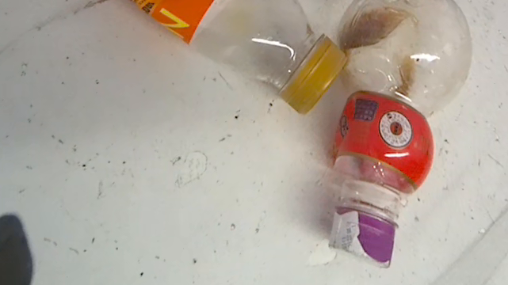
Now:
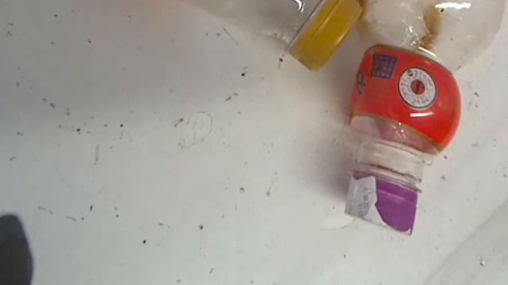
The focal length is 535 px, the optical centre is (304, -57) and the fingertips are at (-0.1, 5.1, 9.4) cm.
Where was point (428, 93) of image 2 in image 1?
[405, 134]
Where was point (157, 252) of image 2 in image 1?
out of view
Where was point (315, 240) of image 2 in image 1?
[300, 275]
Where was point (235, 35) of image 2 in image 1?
[230, 80]
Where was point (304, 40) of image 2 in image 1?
[295, 85]
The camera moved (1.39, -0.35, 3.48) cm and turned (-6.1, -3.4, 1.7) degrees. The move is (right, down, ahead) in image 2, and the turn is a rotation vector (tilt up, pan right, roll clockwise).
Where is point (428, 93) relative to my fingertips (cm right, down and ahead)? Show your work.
Match in image 1: (405, 134)
Lens distortion: small, but non-square pixels can throw off triangulation
Estimated depth ≈ 24.5 cm
Right of the camera ≈ 5.7 cm
Down from the camera ≈ 6.4 cm
From the fingertips = (right, down, depth) − fingertips = (5.7, 6.4, 24.5) − (-0.1, 5.1, 9.4) = (5.8, 1.3, 15.1) cm
Between the fingers? no
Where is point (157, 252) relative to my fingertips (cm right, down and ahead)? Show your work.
Match in image 1: out of view, so can't triangulate
Estimated depth ≈ 24.5 cm
Right of the camera ≈ -6.8 cm
Down from the camera ≈ 13.3 cm
From the fingertips = (right, down, depth) − fingertips = (-6.8, 13.3, 24.5) − (-0.1, 5.1, 9.4) = (-6.7, 8.2, 15.1) cm
Between the fingers? no
